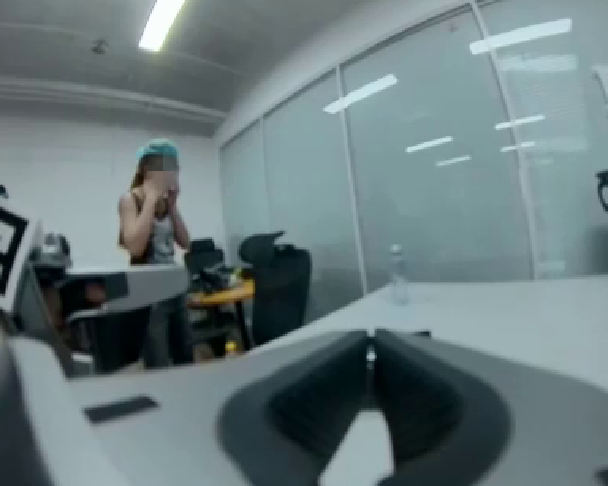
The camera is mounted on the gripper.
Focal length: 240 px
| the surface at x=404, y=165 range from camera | 4.3 feet |
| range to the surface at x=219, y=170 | 11.1 feet |
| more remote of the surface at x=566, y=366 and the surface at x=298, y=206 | the surface at x=298, y=206 |
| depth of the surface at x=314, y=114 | 6.1 feet |
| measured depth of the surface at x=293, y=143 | 6.9 feet |
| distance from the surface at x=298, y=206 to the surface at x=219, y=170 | 6.2 feet |
